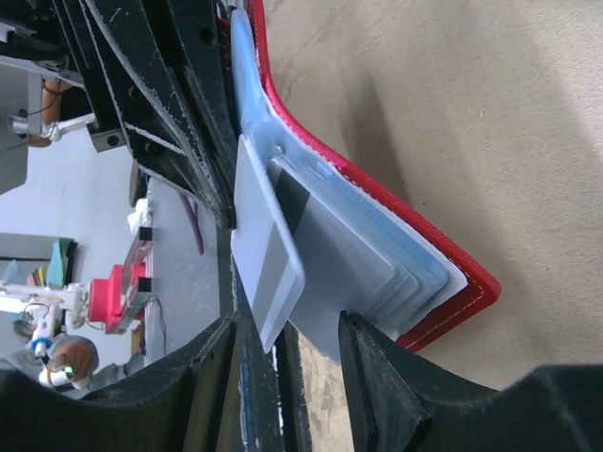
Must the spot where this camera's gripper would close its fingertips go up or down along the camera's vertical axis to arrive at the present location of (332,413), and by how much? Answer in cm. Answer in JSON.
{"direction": "down", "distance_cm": 8.8}

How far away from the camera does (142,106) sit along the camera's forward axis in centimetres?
19.9

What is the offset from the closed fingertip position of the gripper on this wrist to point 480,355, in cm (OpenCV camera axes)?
(7.6, 2.4, 1.7)

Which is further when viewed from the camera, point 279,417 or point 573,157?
point 279,417

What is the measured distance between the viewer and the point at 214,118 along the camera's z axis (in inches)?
6.87

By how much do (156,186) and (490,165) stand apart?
0.791 m

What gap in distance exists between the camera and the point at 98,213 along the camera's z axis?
2805 millimetres

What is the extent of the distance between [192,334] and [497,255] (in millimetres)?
430

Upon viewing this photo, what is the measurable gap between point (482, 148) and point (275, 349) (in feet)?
0.722

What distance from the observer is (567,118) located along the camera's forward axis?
14.3 cm

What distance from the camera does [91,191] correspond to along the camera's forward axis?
283.3 centimetres

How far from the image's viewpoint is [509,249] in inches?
6.21

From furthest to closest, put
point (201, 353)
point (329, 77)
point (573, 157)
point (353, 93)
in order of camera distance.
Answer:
1. point (329, 77)
2. point (353, 93)
3. point (573, 157)
4. point (201, 353)

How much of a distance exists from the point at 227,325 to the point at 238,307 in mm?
271

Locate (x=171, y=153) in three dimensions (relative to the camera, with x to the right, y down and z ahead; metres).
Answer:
(-0.066, -0.037, 0.206)

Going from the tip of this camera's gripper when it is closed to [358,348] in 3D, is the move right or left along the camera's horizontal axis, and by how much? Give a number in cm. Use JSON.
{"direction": "right", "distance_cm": 2.0}

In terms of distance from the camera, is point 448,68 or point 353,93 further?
point 353,93

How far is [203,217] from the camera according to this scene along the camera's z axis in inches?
20.32

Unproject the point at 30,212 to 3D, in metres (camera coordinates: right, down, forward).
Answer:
(-1.777, -0.090, 2.634)

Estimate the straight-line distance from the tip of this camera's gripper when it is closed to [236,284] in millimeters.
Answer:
255

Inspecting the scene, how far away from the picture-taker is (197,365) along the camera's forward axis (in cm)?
8.8

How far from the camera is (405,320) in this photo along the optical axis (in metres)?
0.132

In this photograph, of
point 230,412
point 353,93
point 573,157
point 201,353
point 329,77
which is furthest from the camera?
point 329,77

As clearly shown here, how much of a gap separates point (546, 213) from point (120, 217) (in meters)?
3.032

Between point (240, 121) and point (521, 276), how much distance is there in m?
0.127

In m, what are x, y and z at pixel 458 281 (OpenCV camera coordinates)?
(0.044, 0.015, 0.115)

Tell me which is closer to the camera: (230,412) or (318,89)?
(230,412)
